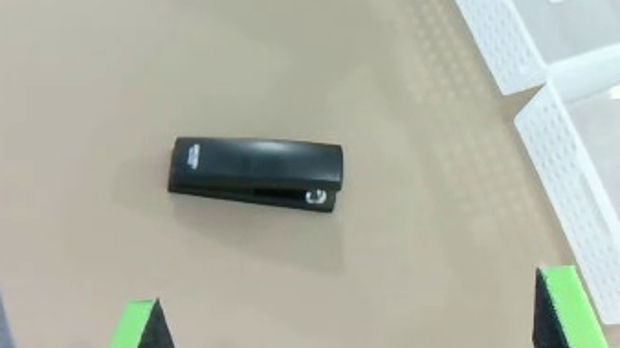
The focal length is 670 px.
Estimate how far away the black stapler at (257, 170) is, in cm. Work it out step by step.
Actual span ~ 11.3 cm
Edges: (171, 161), (342, 180)
Span in pixels = sqrt((342 - 171)**2 + (180 - 161)**2) = 172 px
Distance from the camera = focal length * actual span / span in pixels = 670 * 11.3 / 172 = 44.0 cm
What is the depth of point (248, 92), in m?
0.503
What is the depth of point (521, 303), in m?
0.486
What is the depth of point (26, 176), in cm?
43.6
